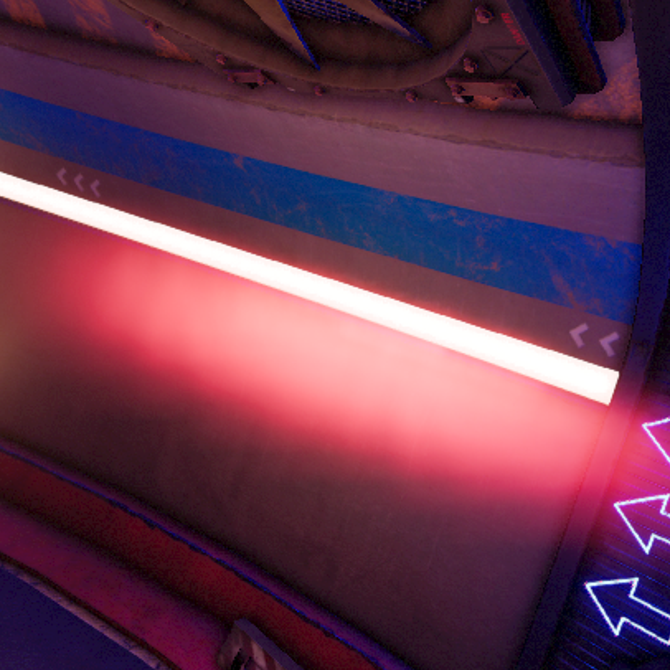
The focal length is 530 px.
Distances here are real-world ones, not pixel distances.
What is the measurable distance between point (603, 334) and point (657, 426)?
175cm

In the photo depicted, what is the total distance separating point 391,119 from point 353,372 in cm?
561

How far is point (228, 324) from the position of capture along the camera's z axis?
1368 cm

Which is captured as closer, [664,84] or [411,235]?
[664,84]

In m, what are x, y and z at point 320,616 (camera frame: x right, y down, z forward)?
(-0.24, 6.18, 11.64)

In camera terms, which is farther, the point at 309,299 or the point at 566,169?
the point at 309,299

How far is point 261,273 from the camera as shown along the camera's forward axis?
13.7m

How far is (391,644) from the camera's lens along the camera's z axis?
11.0 meters

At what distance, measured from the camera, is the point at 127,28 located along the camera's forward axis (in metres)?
10.4

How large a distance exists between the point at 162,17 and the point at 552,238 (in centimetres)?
642

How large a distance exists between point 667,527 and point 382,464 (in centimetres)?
562

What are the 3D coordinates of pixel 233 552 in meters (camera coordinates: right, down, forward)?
(-2.40, 5.34, 13.31)

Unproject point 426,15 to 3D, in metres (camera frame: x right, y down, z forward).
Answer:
(1.03, -3.48, 5.73)

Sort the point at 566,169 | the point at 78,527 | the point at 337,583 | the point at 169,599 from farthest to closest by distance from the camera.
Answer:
the point at 78,527 > the point at 169,599 > the point at 337,583 > the point at 566,169

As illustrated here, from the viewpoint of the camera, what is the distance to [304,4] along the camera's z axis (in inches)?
259

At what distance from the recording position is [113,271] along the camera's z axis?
1507 centimetres

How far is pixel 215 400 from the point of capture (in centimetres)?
1375

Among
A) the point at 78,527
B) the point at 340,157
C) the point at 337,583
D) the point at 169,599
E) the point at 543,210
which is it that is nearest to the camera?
the point at 543,210

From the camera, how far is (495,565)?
9.88 m

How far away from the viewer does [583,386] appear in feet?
31.4

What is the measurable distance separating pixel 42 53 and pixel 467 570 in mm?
13643

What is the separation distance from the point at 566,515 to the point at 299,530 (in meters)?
6.10

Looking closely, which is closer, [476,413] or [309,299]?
[476,413]
